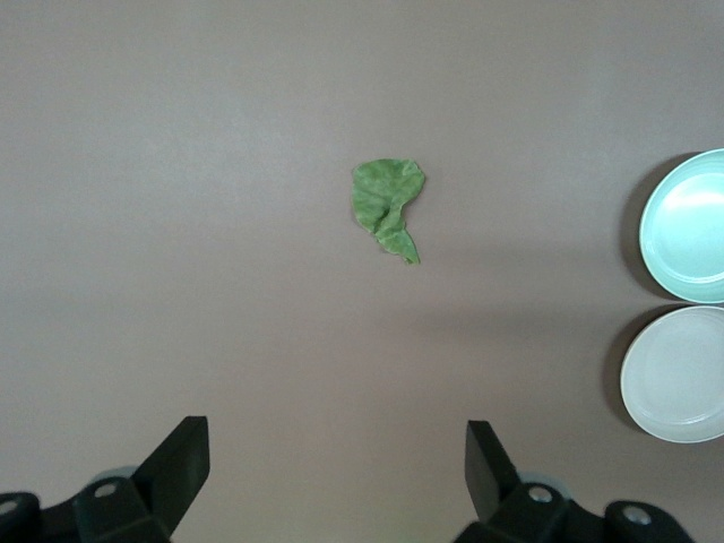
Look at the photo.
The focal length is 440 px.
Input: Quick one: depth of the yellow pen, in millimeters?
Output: no yellow pen visible
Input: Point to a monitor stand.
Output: not in this picture
Input: Give me the range from the camera to pixel (36, 454). Give it in millimeters.
Output: 661
Input: Next, the distance between pixel (583, 438) and pixel (446, 109). Give it in millimeters.
Output: 506
